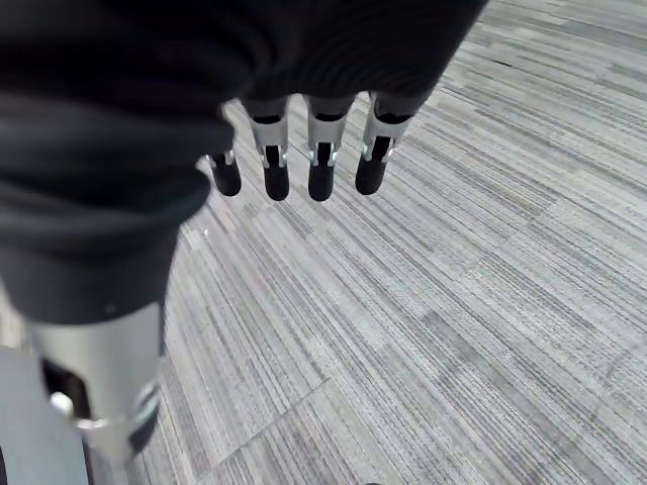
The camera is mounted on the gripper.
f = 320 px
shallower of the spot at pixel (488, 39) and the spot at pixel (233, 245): the spot at pixel (233, 245)
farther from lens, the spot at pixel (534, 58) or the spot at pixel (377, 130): the spot at pixel (534, 58)
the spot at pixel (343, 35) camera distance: 68mm
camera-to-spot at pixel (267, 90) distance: 82mm
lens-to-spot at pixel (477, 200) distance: 643mm
